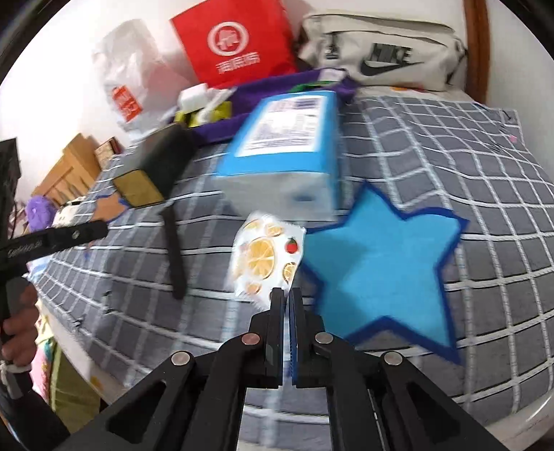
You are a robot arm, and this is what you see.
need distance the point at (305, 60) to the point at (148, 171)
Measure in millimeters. 388 mm.
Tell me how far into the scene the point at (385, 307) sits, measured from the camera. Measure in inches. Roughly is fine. 5 in.
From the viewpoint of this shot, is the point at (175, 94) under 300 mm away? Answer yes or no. No.
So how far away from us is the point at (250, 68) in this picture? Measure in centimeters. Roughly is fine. 40 cm.
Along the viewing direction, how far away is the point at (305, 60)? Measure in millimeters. 381 mm.
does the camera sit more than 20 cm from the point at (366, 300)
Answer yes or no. No.
